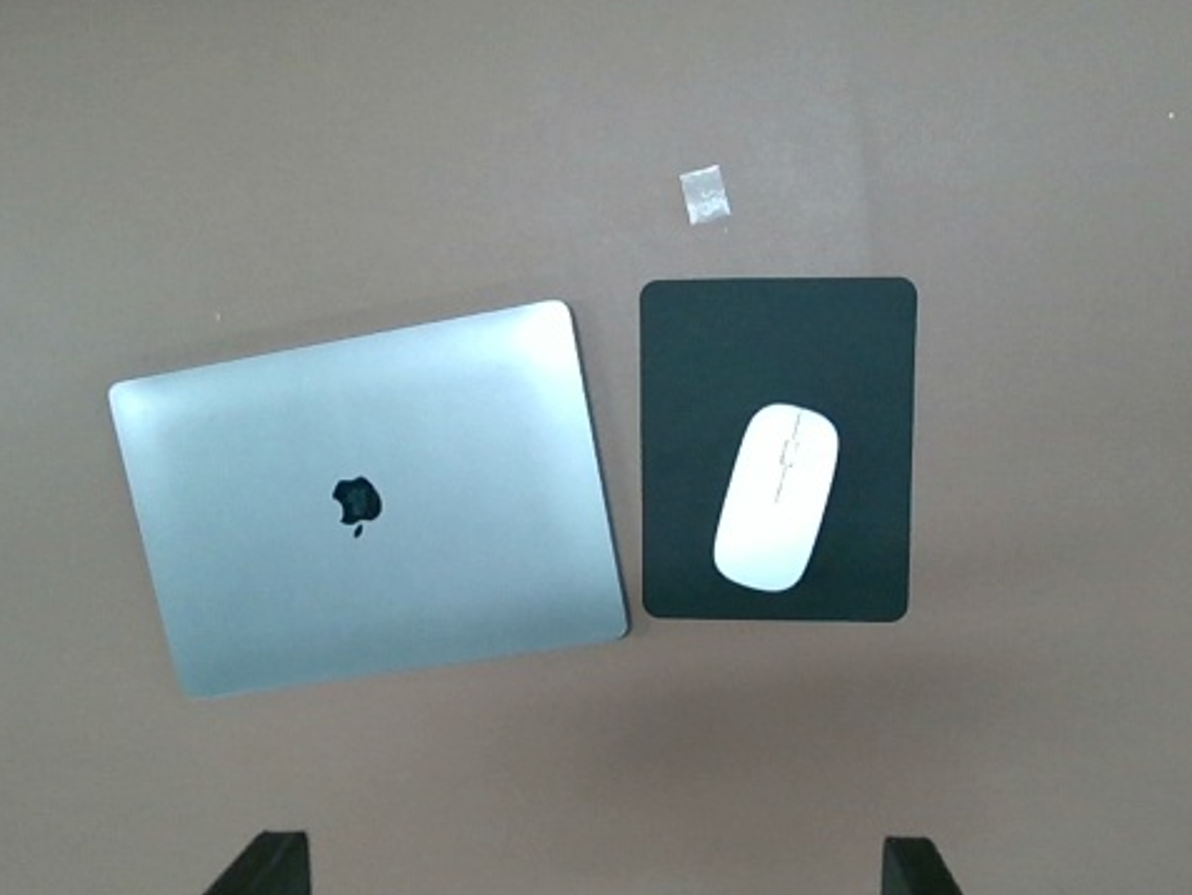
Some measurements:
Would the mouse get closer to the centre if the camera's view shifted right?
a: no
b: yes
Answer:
b
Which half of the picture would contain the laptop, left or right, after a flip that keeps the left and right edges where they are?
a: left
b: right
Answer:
a
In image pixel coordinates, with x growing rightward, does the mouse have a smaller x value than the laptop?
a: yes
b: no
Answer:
b
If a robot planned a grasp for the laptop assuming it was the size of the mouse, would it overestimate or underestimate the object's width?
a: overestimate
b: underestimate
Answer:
b
